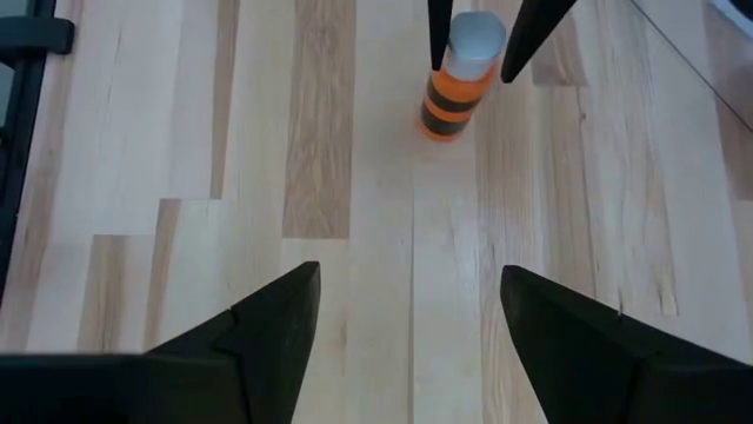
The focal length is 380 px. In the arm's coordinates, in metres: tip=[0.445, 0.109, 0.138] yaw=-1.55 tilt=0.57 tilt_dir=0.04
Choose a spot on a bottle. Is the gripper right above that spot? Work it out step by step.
Bottle: at (459, 84)
Where the gripper would land: (396, 288)
Error right in the image ~ 0.030 m
Error up in the image ~ 0.100 m
Image right, in the arm's axes = (cos(yaw), sin(yaw)) = (cos(-1.55), sin(-1.55)) = (0.021, -1.000)
Image up, in the arm's axes = (-sin(yaw), cos(yaw)) = (1.000, 0.021)
Move = error right * image right + error up * image up = 0.030 * (0.021, -1.000) + 0.100 * (1.000, 0.021) = (0.101, -0.028) m
New position = tip + move = (0.445, 0.109) + (0.101, -0.028) = (0.546, 0.081) m
Length of the move = sqrt(0.101**2 + (-0.028)**2) = 0.105 m
Lined up (within 0.02 m)? 0.105 >= 0.02, so no
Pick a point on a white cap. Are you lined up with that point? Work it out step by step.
White cap: at (477, 28)
Where the gripper would land: (396, 288)
Error right in the image ~ 0.034 m
Error up in the image ~ 0.116 m
Image right, in the arm's axes = (cos(yaw), sin(yaw)) = (cos(-1.55), sin(-1.55)) = (0.021, -1.000)
Image up, in the arm's axes = (-sin(yaw), cos(yaw)) = (1.000, 0.021)
Move = error right * image right + error up * image up = 0.034 * (0.021, -1.000) + 0.116 * (1.000, 0.021) = (0.117, -0.032) m
New position = tip + move = (0.445, 0.109) + (0.117, -0.032) = (0.562, 0.077) m
Length of the move = sqrt(0.117**2 + (-0.032)**2) = 0.121 m
Lined up (within 0.02 m)? 0.121 >= 0.02, so no
